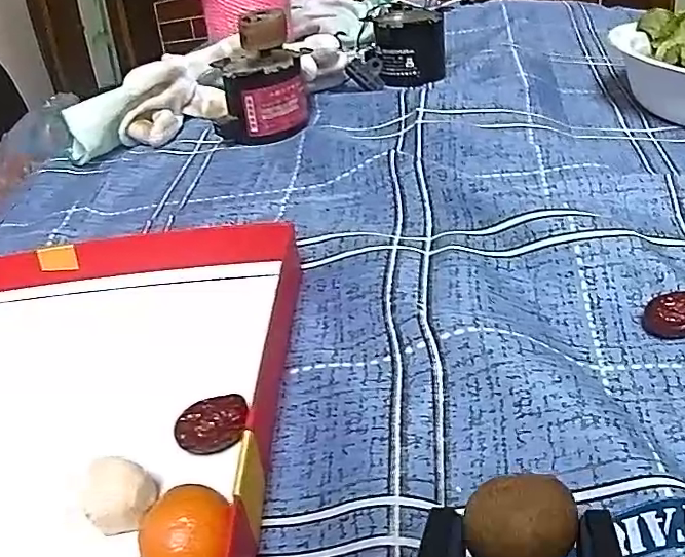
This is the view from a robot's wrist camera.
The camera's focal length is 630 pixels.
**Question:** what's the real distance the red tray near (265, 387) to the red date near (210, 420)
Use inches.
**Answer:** 0.9 inches

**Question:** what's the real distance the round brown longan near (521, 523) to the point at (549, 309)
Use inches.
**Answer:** 6.5 inches

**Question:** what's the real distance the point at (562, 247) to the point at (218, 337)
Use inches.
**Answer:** 6.2 inches

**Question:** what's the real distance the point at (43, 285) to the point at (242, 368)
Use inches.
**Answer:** 5.8 inches

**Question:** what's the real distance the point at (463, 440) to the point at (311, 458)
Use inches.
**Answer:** 2.1 inches

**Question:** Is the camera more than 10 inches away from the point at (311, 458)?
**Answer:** no

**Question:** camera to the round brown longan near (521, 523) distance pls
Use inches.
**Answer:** 4.1 inches

